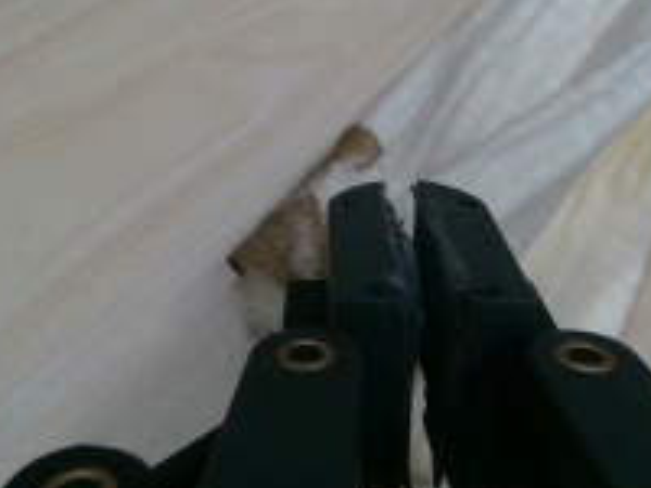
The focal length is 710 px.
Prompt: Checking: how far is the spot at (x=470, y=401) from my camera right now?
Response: about 8.1 cm

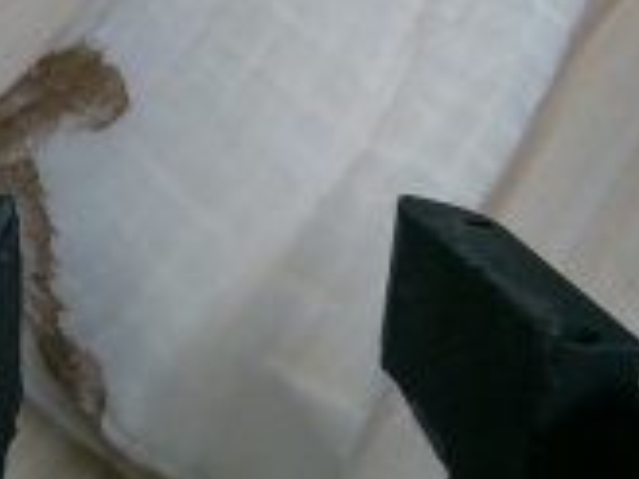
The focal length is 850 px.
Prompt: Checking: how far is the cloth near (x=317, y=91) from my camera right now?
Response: about 15.3 cm

